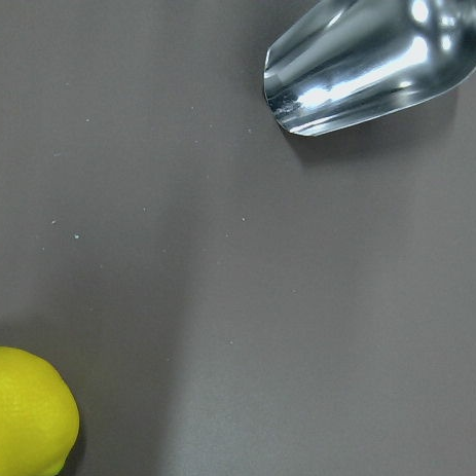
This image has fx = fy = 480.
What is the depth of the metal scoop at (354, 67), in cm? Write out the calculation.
Actual size ~ 13.2 cm
Endpoints: (265, 67), (475, 67)
Apparent size = 475 - 265 = 210 px
Distance = focal length * actual size / apparent size = 480 * 13.2 / 210 = 30.2 cm
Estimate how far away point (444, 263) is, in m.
0.329
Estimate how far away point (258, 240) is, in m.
0.332
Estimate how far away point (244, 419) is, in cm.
32.9
